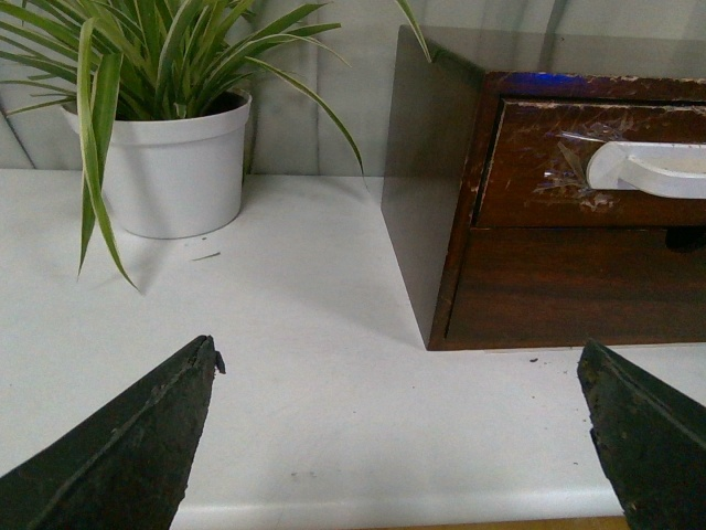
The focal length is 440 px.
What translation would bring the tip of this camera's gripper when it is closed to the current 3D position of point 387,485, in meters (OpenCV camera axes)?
(0.010, 0.108, 0.157)

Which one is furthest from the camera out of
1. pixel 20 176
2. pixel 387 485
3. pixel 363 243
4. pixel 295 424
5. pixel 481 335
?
pixel 20 176

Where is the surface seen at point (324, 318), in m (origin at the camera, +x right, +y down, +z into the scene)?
(-0.024, 0.041, 0.382)

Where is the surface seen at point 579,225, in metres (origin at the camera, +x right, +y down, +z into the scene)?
(0.151, -0.030, 0.292)

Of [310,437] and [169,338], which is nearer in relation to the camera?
[310,437]

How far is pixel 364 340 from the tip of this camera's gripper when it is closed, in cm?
26.2

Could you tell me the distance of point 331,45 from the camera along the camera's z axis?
20.86 inches

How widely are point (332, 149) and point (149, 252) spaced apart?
0.29m

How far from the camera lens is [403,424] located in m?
0.29

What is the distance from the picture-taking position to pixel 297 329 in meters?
0.37

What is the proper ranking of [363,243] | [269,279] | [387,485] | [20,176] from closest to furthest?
[387,485], [269,279], [363,243], [20,176]

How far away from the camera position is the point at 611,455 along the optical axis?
0.288ft

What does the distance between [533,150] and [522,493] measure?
0.20 metres

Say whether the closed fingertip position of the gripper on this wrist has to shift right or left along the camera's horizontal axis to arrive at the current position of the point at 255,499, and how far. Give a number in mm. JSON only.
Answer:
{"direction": "left", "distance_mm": 66}

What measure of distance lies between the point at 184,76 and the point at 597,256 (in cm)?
39.8

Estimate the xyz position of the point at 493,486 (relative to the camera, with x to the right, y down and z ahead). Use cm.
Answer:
(8.4, 12.9, 26.1)

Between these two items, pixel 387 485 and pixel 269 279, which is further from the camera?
pixel 269 279

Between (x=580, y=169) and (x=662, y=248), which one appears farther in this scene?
(x=662, y=248)

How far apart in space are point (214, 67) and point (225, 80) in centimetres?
2.6

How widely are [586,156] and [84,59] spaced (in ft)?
1.20

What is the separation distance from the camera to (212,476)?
10.16 inches

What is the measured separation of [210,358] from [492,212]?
225mm

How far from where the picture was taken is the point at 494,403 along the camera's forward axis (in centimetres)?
31.2

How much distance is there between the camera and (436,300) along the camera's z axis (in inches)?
12.67

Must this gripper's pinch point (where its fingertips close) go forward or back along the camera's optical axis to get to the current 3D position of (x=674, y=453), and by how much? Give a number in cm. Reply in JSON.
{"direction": "back", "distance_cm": 2.9}

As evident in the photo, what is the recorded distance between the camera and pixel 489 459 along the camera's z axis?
27.5cm

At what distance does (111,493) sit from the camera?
6.4 cm
